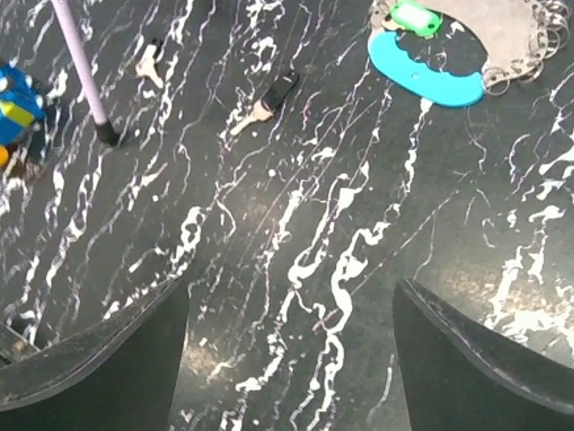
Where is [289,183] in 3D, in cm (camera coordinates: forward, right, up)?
(47.3, 0.3, 2.9)

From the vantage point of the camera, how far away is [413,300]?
13.0 cm

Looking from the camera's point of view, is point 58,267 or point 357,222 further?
point 58,267

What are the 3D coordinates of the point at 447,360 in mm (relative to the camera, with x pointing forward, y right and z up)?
(100, 31, -28)

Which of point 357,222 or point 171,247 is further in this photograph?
point 171,247

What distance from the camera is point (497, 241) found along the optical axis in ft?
1.240

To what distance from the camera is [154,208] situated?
1.763 ft

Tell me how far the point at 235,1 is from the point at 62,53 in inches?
10.67

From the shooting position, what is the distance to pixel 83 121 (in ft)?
2.066

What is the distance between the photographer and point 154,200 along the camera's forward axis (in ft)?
1.774

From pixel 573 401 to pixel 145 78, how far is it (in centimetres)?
60.5

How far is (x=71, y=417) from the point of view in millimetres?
74

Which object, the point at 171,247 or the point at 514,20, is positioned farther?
the point at 171,247

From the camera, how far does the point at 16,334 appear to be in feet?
1.884

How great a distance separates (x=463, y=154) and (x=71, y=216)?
429 millimetres

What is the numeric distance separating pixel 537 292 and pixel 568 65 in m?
0.179

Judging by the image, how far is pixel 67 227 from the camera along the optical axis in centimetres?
58.8

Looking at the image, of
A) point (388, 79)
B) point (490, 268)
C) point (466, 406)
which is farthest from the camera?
point (388, 79)

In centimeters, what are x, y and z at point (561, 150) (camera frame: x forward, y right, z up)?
(37.7, 20.3, 4.8)

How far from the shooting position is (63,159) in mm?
625

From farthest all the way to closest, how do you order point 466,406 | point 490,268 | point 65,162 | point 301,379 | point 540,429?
point 65,162 > point 301,379 > point 490,268 > point 466,406 > point 540,429

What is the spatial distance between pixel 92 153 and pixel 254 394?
0.348 metres

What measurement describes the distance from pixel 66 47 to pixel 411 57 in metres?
0.477
